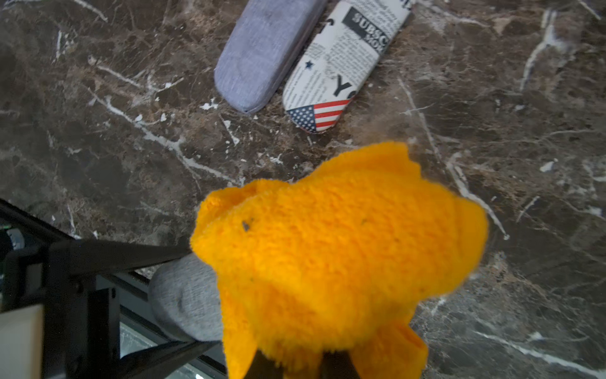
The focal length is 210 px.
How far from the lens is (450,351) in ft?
0.660

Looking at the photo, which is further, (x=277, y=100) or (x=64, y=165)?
(x=64, y=165)

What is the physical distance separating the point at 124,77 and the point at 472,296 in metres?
0.475

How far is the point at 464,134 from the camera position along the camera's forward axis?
0.203m

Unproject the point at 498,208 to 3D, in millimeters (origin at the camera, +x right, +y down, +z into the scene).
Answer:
(182, 17, 195)

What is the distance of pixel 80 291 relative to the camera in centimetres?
13.1

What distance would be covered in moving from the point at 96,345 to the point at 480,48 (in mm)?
392

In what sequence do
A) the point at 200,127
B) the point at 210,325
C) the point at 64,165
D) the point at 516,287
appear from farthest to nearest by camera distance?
the point at 64,165, the point at 200,127, the point at 516,287, the point at 210,325

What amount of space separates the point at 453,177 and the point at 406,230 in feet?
0.592

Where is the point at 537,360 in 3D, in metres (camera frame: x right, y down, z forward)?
(0.208, 0.142, 0.187)

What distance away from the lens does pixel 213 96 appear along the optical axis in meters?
0.260

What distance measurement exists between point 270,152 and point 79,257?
0.557 feet

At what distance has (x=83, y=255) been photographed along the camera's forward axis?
12.7 cm

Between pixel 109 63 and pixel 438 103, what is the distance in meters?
0.422

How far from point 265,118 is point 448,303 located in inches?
10.16

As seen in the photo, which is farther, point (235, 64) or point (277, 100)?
point (277, 100)

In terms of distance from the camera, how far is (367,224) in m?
0.065

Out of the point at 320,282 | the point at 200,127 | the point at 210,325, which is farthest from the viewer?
the point at 200,127

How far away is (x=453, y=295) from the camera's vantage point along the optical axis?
7.93 inches

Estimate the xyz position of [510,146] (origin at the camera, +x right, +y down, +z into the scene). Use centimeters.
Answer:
(19.2, -3.6, 19.4)

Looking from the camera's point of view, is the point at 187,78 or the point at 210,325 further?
the point at 187,78

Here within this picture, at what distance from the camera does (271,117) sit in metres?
0.244

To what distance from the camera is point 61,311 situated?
0.385 ft
